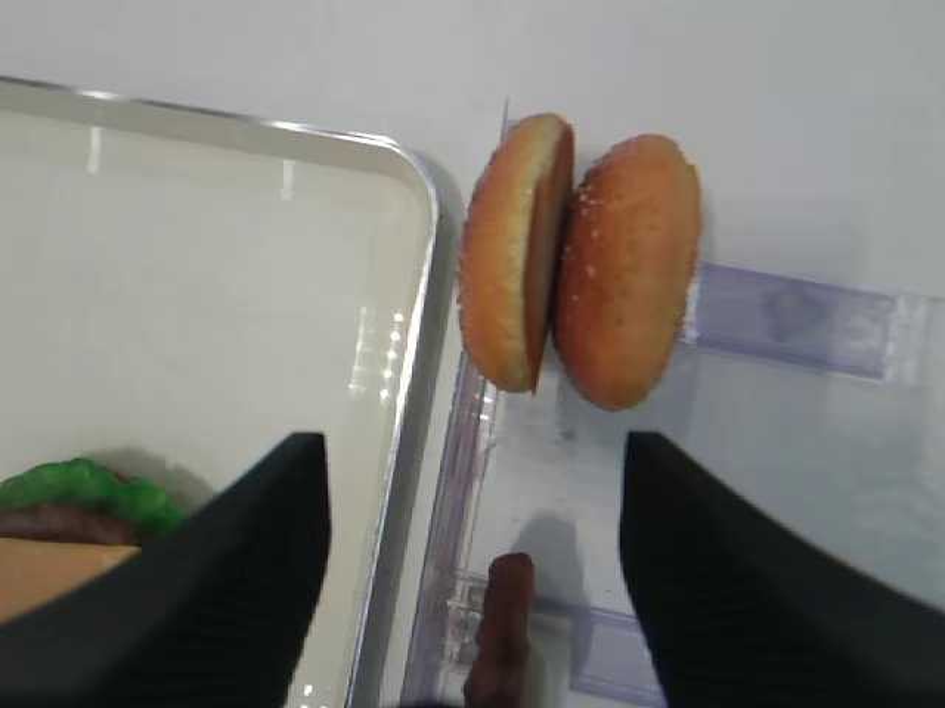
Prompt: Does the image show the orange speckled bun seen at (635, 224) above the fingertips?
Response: yes

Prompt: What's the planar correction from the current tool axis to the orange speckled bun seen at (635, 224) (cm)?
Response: right 4.6cm; up 2.1cm

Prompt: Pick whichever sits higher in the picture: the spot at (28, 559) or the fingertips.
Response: the fingertips

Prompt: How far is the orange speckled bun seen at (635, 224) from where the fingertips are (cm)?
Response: 11.0cm

